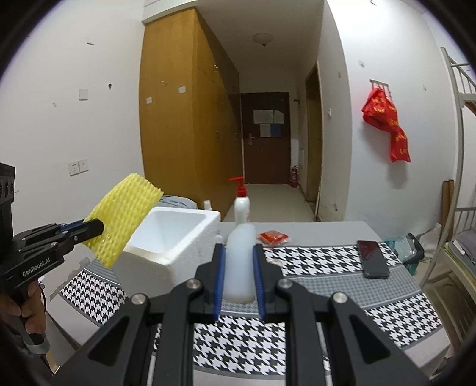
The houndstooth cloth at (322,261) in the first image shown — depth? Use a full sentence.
The houndstooth cloth at (322,261) in the first image shown sits 42.1 cm from the camera.

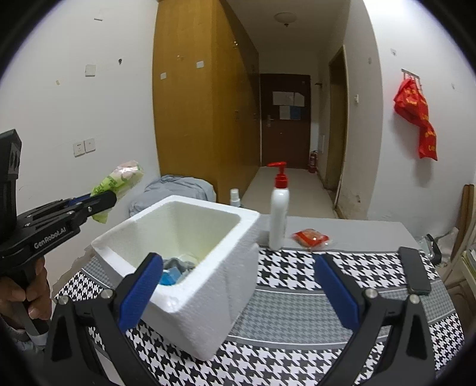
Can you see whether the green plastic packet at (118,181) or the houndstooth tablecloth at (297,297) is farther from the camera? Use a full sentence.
Comparing how far the green plastic packet at (118,181) and the houndstooth tablecloth at (297,297) are from the camera, the farther is the houndstooth tablecloth.

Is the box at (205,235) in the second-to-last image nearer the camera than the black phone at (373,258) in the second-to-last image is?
Yes.

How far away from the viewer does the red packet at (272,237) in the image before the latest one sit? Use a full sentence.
The red packet at (272,237) in the image before the latest one appears at a camera distance of 51.5 cm.

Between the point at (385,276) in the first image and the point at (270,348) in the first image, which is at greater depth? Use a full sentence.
Comparing the point at (385,276) in the first image with the point at (270,348) in the first image, the object at greater depth is the point at (385,276) in the first image.

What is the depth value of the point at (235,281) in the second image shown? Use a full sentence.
The z-distance from the camera to the point at (235,281) in the second image shown is 20.5 cm.

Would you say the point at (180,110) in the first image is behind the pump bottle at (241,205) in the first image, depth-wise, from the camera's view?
Yes.

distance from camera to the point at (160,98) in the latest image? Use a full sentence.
From where the picture was taken, the point at (160,98) in the latest image is about 130.7 cm away.

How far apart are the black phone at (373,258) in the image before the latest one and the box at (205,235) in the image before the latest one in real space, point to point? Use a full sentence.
The vector from the black phone at (373,258) in the image before the latest one to the box at (205,235) in the image before the latest one has a length of 43.3 cm.

